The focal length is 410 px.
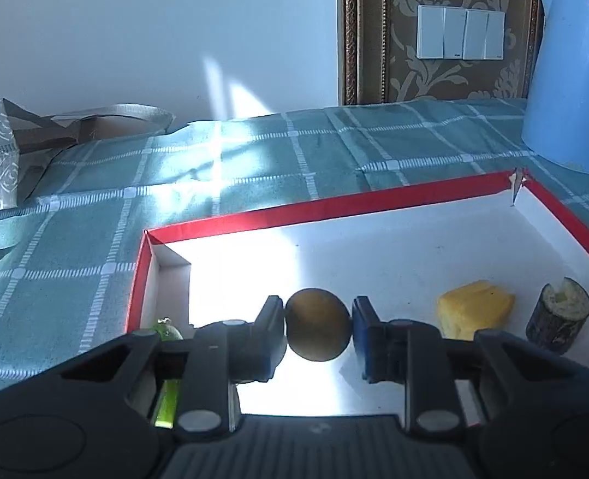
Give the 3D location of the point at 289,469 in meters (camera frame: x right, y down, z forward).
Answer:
(-0.001, 0.034, 0.053)

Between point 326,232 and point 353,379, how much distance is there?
124 mm

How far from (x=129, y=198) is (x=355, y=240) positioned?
0.224m

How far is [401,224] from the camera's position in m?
0.312

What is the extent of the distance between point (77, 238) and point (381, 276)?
264 mm

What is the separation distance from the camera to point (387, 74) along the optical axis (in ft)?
1.962

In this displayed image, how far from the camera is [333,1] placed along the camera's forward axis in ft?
1.756

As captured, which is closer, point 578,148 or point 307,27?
point 578,148

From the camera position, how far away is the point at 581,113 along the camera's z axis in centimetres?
36.0

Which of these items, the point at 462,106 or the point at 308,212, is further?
the point at 462,106

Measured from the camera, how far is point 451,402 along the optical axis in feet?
0.216

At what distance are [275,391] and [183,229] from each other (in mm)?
138

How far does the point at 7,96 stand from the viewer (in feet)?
1.873

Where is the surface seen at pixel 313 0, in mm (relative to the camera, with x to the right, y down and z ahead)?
(26, -371, 558)

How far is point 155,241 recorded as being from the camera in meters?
0.286

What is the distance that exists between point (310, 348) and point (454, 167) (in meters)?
0.321

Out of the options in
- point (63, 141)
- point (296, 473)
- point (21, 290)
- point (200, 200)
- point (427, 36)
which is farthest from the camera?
point (427, 36)

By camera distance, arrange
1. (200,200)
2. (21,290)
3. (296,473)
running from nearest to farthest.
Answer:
(296,473), (21,290), (200,200)

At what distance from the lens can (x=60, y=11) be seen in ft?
1.675

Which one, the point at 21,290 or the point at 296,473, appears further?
the point at 21,290

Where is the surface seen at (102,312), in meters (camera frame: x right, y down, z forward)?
(-0.136, 0.053, 0.263)

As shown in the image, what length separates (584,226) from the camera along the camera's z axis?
0.810ft

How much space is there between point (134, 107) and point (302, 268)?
1.066ft
